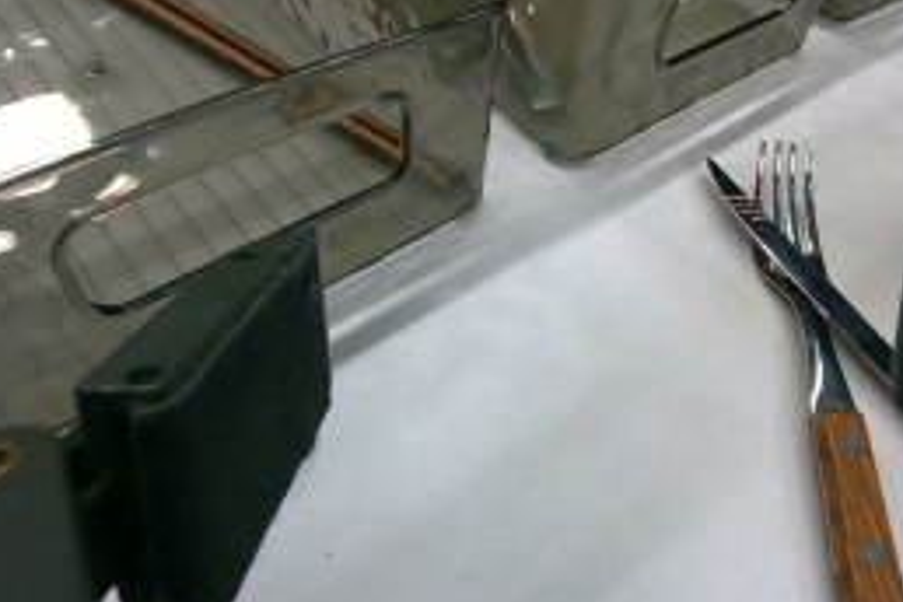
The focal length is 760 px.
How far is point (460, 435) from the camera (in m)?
0.194
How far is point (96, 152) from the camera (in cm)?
14.1
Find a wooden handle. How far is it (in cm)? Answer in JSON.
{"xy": [866, 558], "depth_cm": 17.4}
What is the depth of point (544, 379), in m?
0.208
